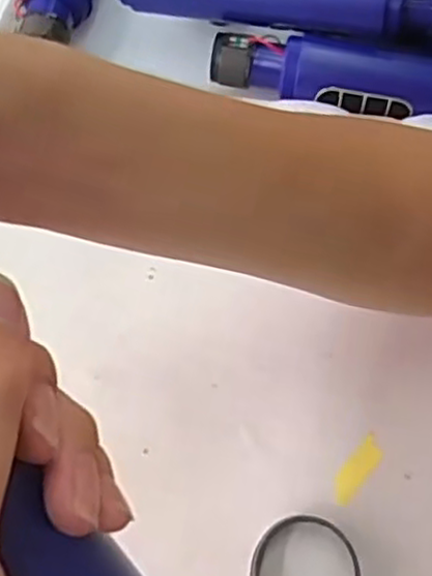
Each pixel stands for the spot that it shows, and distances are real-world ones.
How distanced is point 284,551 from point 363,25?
0.246m

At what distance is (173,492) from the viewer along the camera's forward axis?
323 mm

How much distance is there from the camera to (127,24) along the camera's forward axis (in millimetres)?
407

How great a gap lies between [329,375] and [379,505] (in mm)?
57

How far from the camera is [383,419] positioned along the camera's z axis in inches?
13.29

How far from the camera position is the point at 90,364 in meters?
0.348

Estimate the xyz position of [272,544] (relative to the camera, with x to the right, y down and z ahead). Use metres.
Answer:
(0.024, 0.101, 0.314)

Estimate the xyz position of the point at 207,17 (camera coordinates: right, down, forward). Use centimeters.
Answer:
(-0.5, -14.6, 37.2)

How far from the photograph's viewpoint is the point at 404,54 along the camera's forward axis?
1.184 feet

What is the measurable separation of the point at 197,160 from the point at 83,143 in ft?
0.123

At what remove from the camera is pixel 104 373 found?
346 millimetres

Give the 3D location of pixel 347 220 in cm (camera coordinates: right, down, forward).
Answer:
(4.6, -2.4, 24.9)

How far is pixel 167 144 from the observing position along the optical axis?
0.207 m

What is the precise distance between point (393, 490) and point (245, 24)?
0.239 m

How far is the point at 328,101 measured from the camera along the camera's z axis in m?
0.359

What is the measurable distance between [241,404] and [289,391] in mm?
23

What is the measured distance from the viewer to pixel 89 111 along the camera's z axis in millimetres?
190
